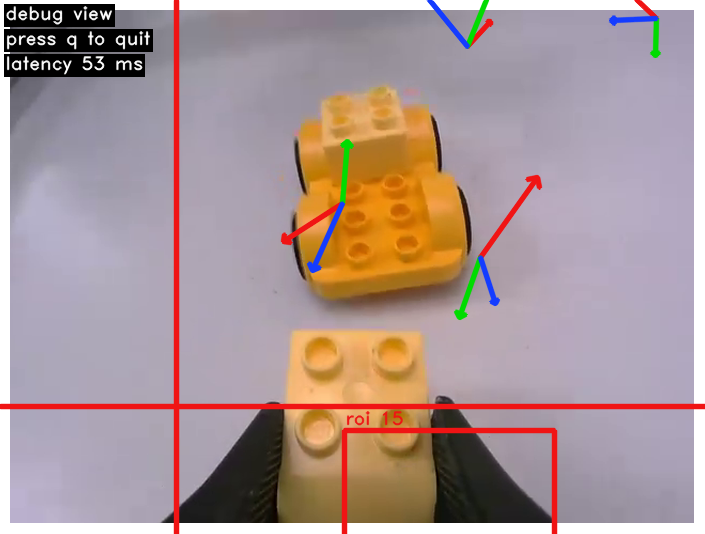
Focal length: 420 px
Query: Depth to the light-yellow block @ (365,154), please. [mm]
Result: 158 millimetres
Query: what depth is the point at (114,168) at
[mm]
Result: 242 millimetres
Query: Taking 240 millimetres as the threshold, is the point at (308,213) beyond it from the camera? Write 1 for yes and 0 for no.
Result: 0
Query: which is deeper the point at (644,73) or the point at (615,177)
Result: The point at (644,73)
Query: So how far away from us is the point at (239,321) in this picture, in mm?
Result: 160 millimetres
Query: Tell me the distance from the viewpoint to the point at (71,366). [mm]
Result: 158 millimetres
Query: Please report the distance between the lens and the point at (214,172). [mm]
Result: 224 millimetres
